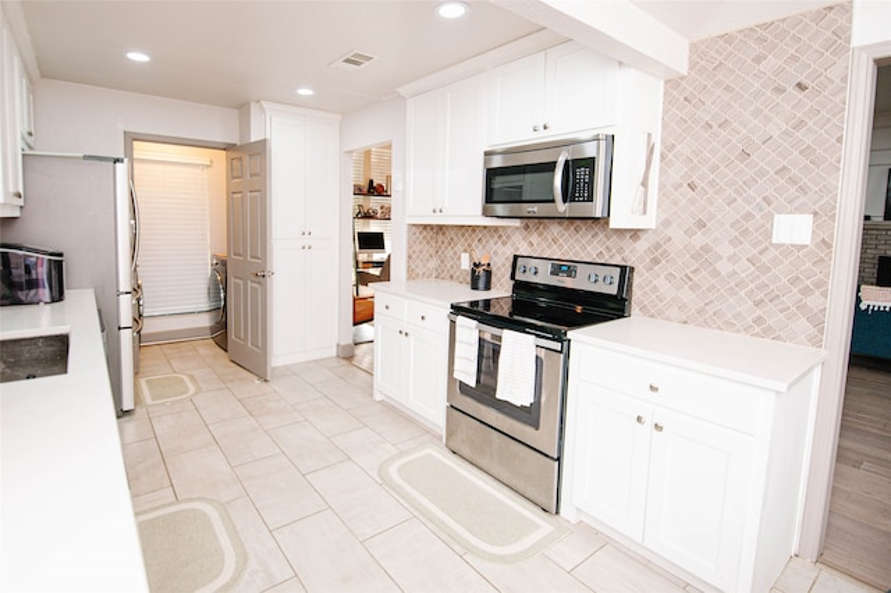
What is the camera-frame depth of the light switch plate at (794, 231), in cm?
211.9
